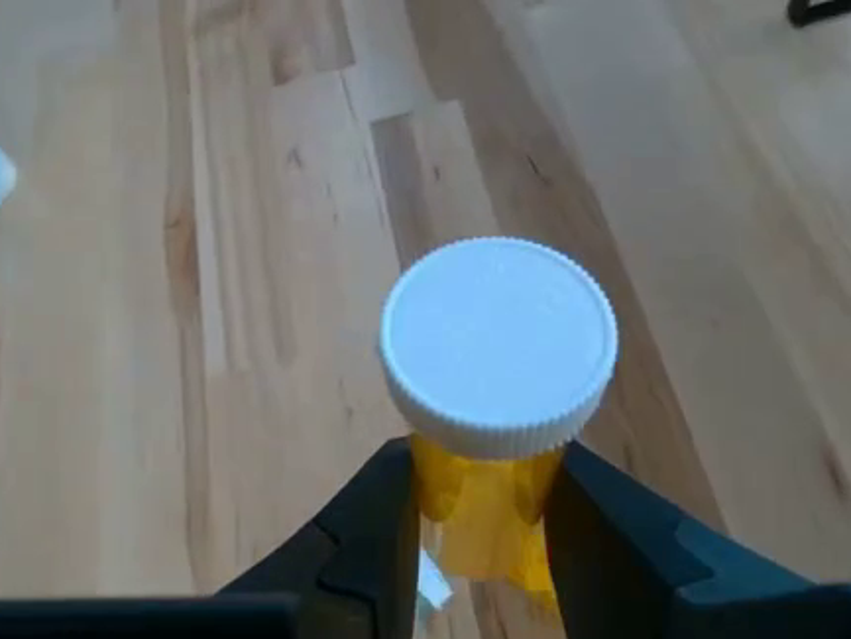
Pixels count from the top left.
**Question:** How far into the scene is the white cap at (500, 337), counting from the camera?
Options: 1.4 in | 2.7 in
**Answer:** 2.7 in

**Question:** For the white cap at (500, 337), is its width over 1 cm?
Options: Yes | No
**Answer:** Yes

